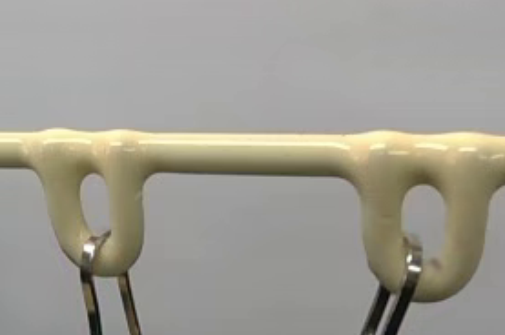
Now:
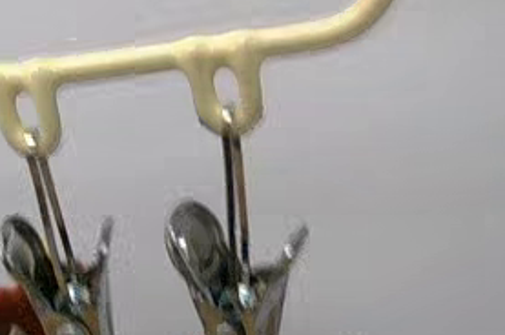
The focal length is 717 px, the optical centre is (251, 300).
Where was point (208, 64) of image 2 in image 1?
moved
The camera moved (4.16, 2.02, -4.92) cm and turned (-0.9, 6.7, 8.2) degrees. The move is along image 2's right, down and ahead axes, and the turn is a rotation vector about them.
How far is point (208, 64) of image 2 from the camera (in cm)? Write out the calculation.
In image 1: it moved, so can't triangulate
Depth ≈ 16.9 cm
